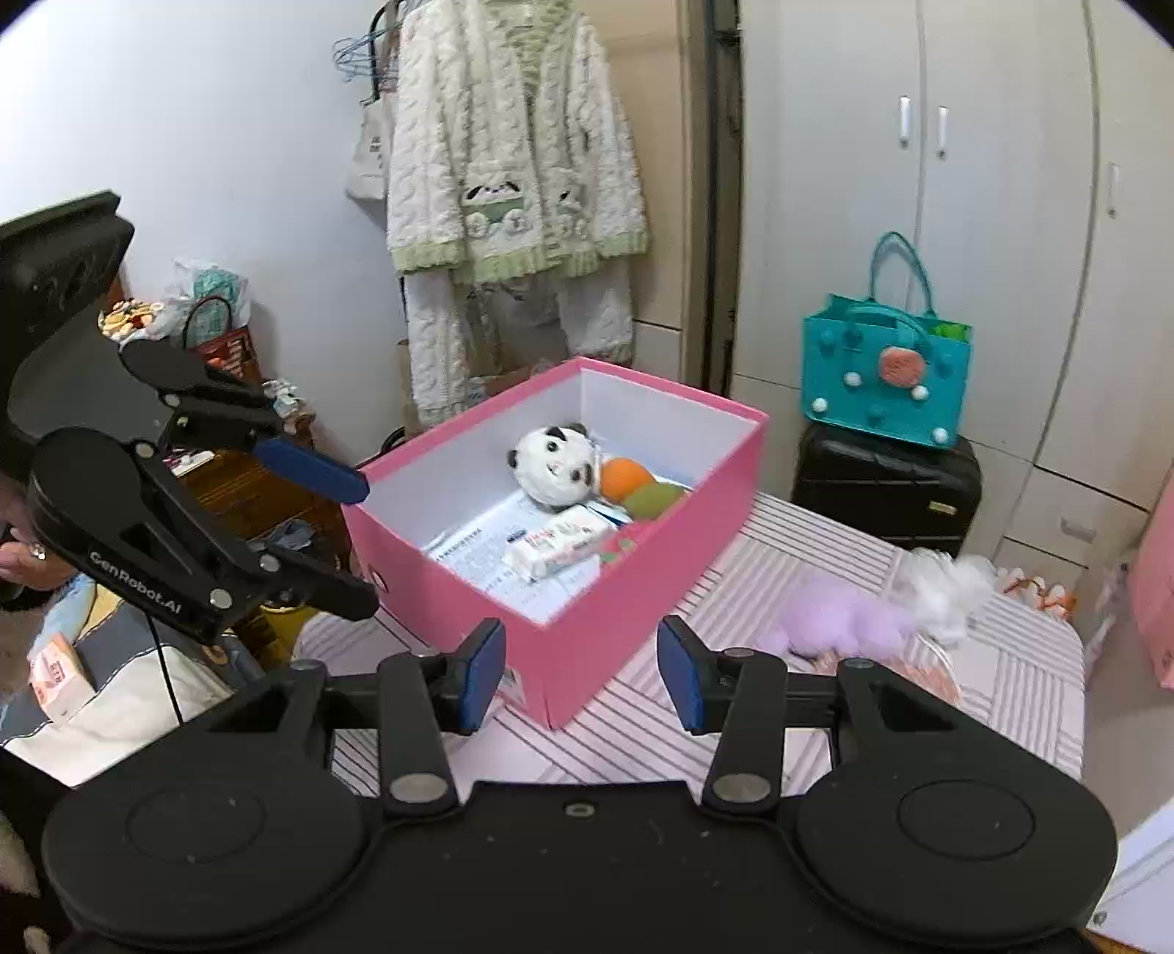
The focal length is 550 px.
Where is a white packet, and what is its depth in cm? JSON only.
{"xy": [558, 547], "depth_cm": 44.2}
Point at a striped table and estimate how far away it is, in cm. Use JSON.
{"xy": [1028, 683], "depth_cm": 31.7}
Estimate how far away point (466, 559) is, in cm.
46.1
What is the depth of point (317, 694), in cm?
7.9
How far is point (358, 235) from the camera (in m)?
1.342
